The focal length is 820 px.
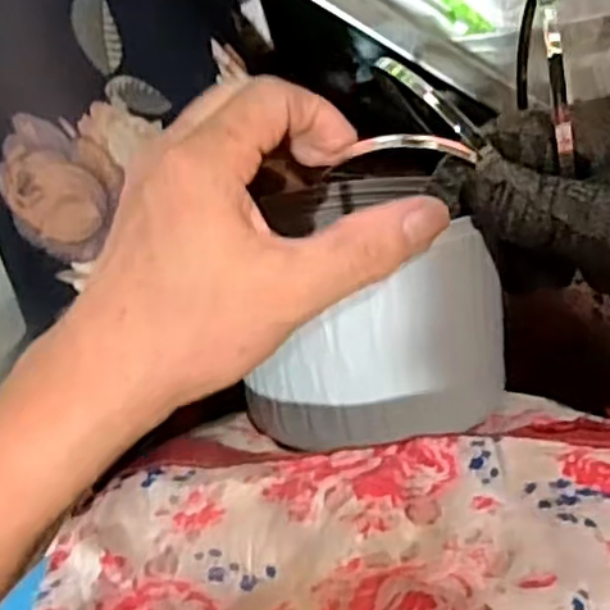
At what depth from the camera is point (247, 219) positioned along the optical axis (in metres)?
0.258

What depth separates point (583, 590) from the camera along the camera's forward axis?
175 millimetres

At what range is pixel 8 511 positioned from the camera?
26.2 cm

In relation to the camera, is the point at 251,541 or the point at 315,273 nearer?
the point at 251,541

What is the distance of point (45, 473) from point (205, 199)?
0.095m

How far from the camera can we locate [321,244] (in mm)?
252

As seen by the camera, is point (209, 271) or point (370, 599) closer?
point (370, 599)

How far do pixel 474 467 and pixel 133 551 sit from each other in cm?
9.8

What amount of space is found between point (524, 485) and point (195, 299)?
10.8 cm

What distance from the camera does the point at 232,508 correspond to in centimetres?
23.9

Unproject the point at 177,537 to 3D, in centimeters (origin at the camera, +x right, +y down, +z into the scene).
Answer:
(-3.4, 6.3, 23.2)

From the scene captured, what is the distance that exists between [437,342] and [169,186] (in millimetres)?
104

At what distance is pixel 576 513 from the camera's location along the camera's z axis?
7.88 inches

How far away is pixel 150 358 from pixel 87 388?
0.069 feet

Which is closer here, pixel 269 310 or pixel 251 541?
pixel 251 541

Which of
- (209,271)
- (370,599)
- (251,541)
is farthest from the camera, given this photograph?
(209,271)

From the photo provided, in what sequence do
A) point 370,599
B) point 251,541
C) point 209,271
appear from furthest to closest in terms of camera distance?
point 209,271, point 251,541, point 370,599

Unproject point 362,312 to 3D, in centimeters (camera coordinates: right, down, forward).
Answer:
(2.0, 0.2, 27.5)

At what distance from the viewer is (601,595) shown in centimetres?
17.4

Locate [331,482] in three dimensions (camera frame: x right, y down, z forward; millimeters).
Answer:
(8, 50, 238)

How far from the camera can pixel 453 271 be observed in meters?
0.278

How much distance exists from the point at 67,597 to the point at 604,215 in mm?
191

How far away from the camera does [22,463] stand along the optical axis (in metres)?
0.258
